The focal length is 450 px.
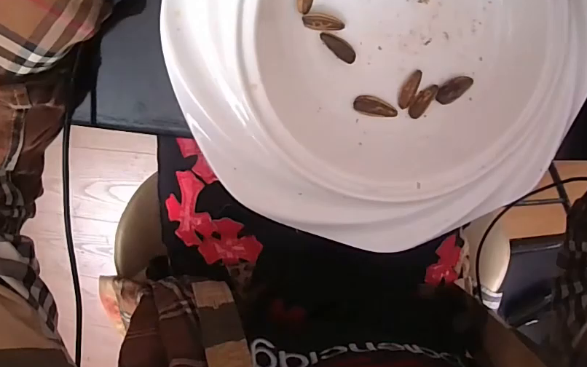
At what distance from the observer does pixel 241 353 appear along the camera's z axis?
26.4cm

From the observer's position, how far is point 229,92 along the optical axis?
0.185 m

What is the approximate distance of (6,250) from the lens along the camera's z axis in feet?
0.662

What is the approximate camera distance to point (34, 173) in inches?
8.82

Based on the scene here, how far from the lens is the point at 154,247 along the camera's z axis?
1.752 feet

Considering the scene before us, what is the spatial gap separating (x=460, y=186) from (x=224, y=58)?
132 mm

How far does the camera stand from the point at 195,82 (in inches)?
7.18

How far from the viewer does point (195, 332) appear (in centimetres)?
29.0

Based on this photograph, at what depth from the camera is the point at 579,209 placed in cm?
31.7

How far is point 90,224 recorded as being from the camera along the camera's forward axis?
1127 millimetres

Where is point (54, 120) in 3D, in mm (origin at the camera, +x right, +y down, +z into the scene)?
(-119, -26, 199)

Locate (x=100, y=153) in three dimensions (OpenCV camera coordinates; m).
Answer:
(-0.469, -0.058, 1.022)

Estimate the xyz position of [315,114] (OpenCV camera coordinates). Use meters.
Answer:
(0.011, -0.034, 0.222)
